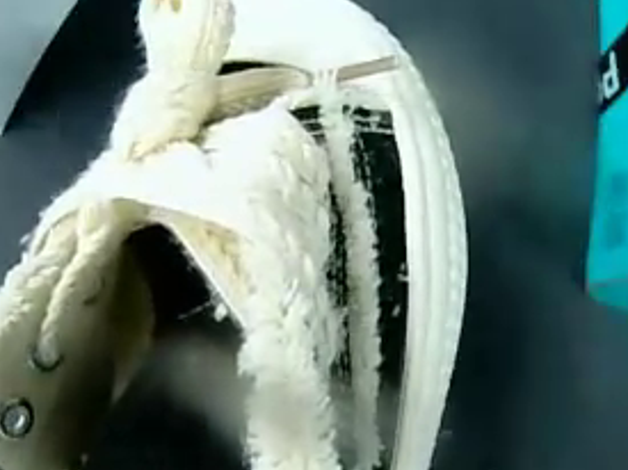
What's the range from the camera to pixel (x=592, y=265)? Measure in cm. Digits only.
24.2

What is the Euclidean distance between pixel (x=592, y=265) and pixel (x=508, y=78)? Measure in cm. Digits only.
12.9

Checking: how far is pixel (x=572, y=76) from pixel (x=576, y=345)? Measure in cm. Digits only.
18.3

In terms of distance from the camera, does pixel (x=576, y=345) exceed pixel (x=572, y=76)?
no

